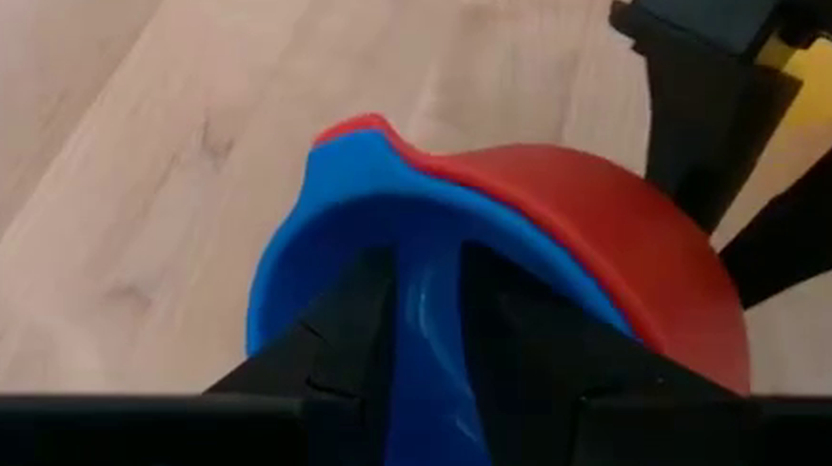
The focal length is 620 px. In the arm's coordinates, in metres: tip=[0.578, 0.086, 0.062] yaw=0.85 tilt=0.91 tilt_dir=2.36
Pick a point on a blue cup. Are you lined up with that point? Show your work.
Blue cup: pixel (330, 233)
Where the gripper would land if it went straight down: (431, 277)
Error right in the image ≈ -0.018 m
Error up in the image ≈ 0.005 m
Image right, in the arm's axes = (cos(yaw), sin(yaw)) = (cos(0.85), sin(0.85)) = (0.660, 0.751)
Image up, in the arm's axes = (-sin(yaw), cos(yaw)) = (-0.751, 0.660)
Move = error right × image right + error up × image up = -0.018 × (0.660, 0.751) + 0.005 × (-0.751, 0.660) = (-0.016, -0.010) m
New position = tip + move = (0.578, 0.086) + (-0.016, -0.010) = (0.562, 0.076) m
Distance to move = √((-0.016)² + (-0.010)²) = 0.019 m
Lined up (within 0.02 m)? 0.019 < 0.02, so yes
